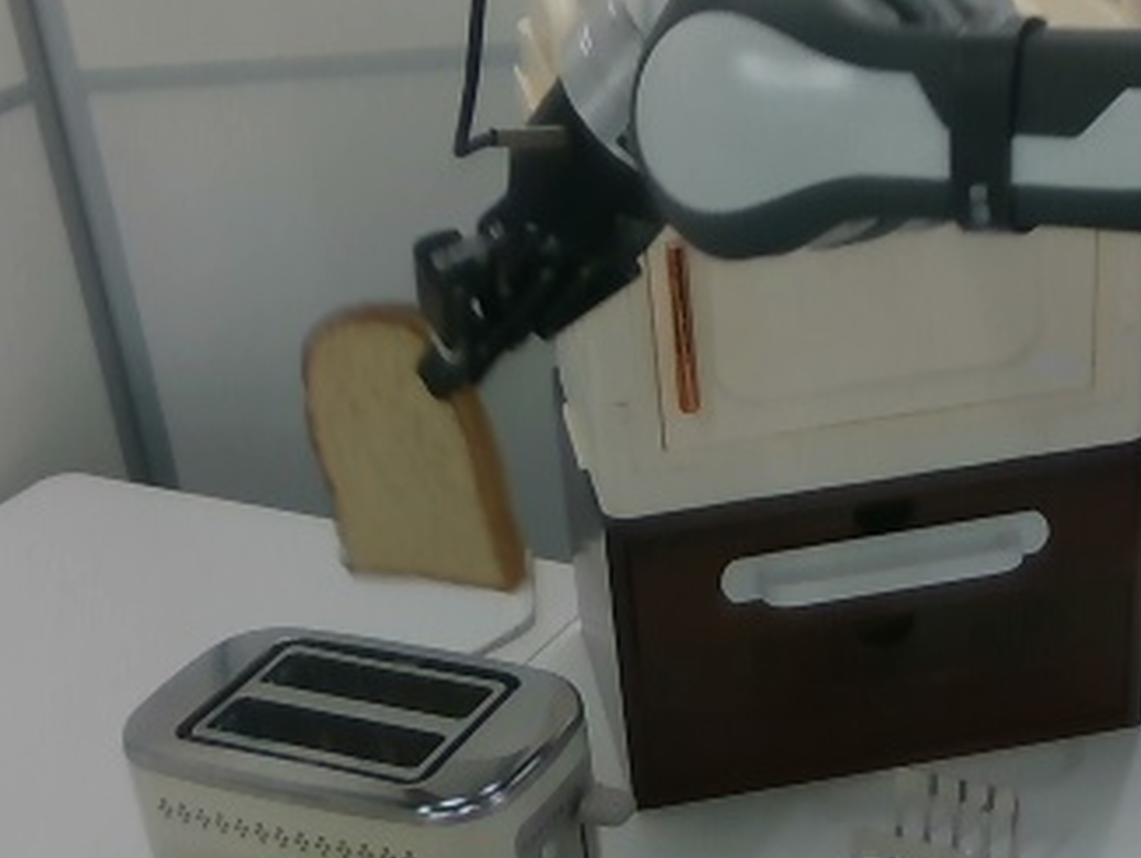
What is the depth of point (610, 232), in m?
0.92
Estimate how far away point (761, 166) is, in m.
0.73
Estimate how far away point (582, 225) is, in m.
0.92
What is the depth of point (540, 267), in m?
0.95
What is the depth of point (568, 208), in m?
0.91
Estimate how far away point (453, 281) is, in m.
0.93
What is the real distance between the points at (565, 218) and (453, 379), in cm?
12.7
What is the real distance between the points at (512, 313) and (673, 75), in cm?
25.0
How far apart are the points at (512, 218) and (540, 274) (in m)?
0.03
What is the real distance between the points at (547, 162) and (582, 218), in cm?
2.7
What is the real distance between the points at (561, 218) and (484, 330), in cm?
8.7
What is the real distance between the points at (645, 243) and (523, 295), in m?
0.06
